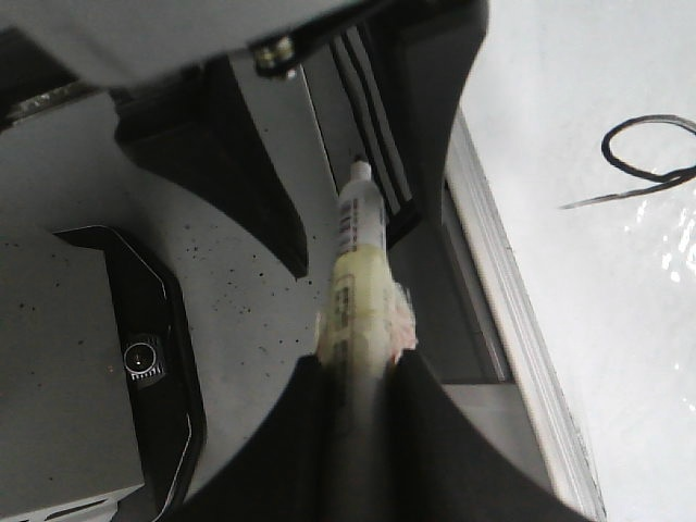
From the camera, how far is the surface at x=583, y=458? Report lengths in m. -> Around 0.257 meters.
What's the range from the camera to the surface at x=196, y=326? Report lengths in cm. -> Around 105.2 centimeters.
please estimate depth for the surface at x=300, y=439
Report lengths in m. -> Around 0.079 meters.
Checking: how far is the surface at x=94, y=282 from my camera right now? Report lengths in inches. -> Around 32.0 inches.
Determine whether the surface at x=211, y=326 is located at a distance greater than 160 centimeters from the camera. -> No.
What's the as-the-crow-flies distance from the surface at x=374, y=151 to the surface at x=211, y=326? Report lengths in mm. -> Around 667 millimeters.
